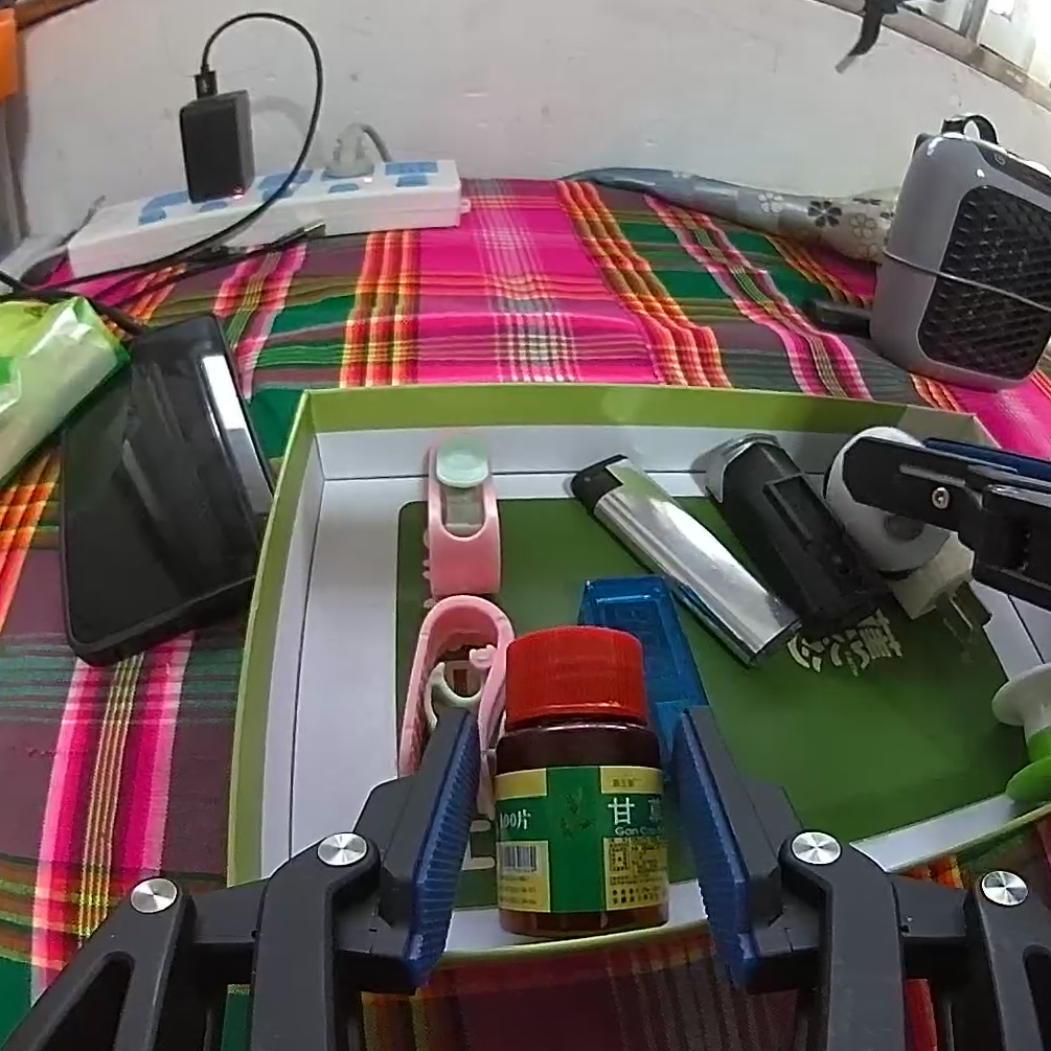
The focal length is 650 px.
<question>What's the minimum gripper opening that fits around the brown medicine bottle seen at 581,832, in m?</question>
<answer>roughly 0.03 meters</answer>
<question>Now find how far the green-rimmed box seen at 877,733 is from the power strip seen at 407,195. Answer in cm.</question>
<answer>roughly 35 centimeters</answer>
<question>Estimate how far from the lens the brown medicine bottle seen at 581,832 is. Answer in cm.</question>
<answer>roughly 10 centimeters</answer>
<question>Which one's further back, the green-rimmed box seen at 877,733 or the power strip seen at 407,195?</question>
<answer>the power strip</answer>
